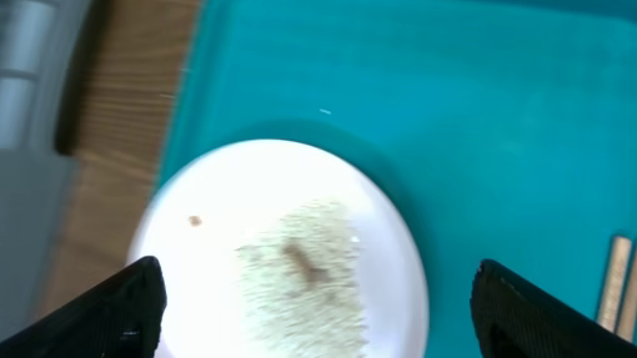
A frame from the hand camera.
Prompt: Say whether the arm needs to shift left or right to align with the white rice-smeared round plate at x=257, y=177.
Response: left

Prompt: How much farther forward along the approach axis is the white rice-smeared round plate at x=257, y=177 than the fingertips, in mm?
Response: approximately 152 mm

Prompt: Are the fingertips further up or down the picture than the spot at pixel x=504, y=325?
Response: up

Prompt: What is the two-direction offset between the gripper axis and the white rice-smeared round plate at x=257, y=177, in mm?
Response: left 38 mm / down 64 mm

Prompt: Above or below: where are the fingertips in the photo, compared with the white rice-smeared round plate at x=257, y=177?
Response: below

